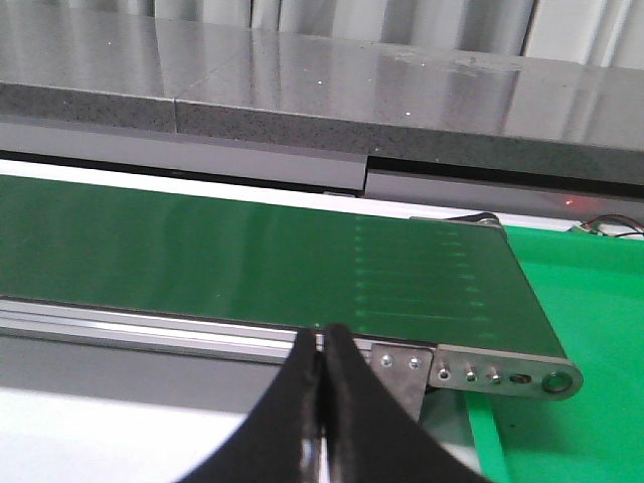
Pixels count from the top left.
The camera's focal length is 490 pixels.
- farthest of the point at (314, 369) and the point at (443, 173): the point at (443, 173)
- the point at (115, 339) distance from lens: 286 mm
- range offset the point at (558, 175) behind the point at (637, 285): 85 mm
- the point at (201, 451) / the point at (115, 339) distance: 81 mm
- measured distance the point at (314, 369) to the point at (443, 173): 534 mm
